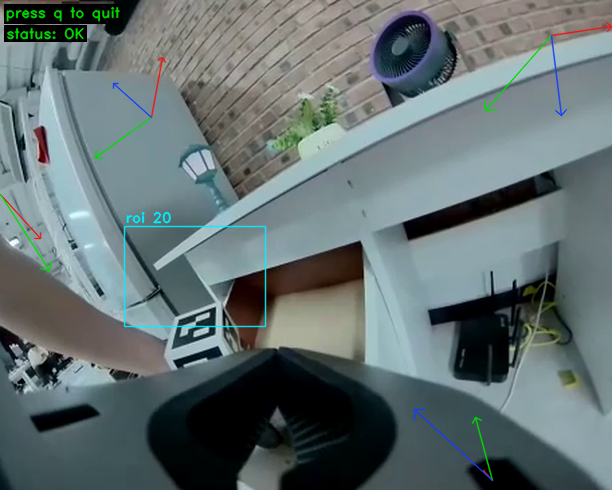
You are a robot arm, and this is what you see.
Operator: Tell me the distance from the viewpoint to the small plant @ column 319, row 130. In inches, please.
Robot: 15.8 inches
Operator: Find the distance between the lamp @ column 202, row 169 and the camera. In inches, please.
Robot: 14.1 inches
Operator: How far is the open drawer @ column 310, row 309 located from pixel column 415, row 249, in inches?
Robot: 16.7 inches
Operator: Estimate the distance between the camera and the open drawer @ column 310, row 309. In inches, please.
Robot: 14.4 inches
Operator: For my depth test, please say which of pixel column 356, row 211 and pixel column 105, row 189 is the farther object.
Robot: Pixel column 105, row 189
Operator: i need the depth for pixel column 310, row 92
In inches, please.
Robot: 23.4 inches
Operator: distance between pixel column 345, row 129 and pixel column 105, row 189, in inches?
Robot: 28.5 inches
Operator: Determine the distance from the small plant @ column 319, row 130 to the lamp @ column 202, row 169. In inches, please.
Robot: 9.9 inches
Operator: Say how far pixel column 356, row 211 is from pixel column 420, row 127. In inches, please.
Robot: 3.6 inches
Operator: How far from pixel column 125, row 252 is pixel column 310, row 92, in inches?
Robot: 28.9 inches
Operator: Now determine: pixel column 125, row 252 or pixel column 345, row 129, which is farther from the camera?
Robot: Pixel column 345, row 129
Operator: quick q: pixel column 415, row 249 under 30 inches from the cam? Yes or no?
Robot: Yes
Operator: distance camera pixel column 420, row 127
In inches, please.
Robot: 5.7 inches
